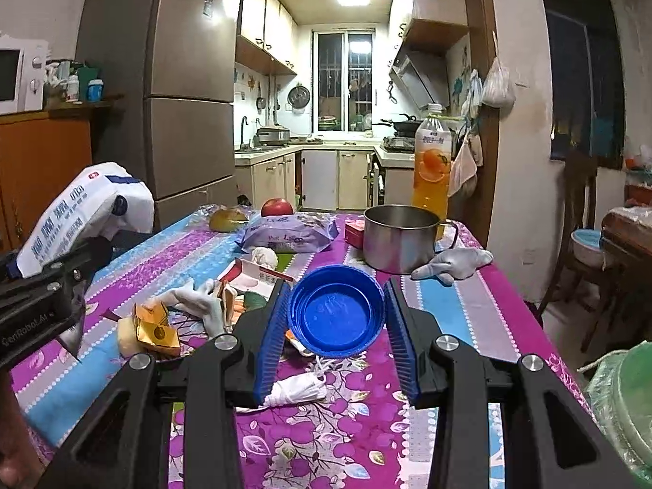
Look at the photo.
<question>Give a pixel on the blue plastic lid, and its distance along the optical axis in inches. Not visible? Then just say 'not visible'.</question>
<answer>(337, 311), 4.3 inches</answer>
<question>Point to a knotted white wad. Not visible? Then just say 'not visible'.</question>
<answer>(296, 391)</answer>
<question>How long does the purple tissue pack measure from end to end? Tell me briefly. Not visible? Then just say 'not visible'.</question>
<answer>7.6 inches end to end.</answer>
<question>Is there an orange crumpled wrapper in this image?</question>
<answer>yep</answer>
